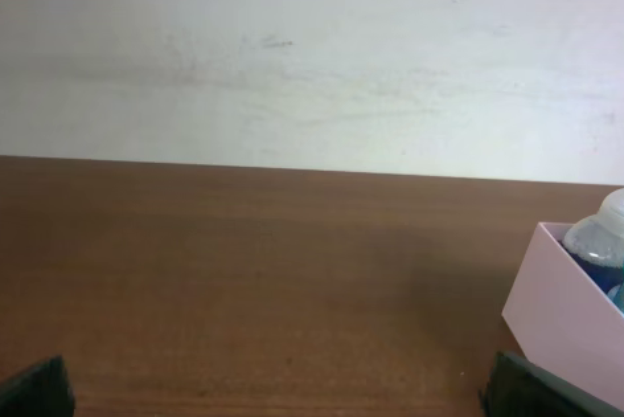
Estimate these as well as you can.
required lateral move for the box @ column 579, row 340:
Right.
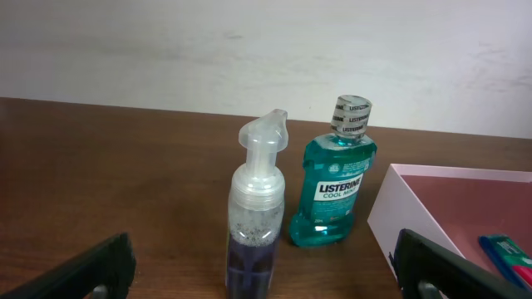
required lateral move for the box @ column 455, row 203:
Right.
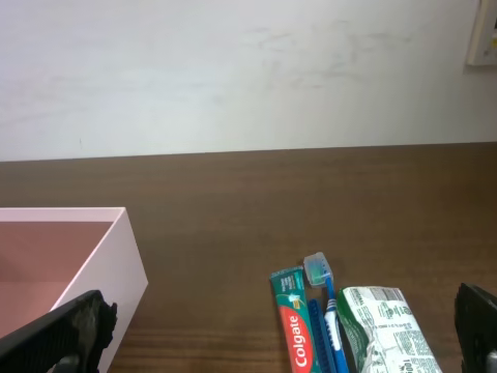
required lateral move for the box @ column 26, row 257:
Left.
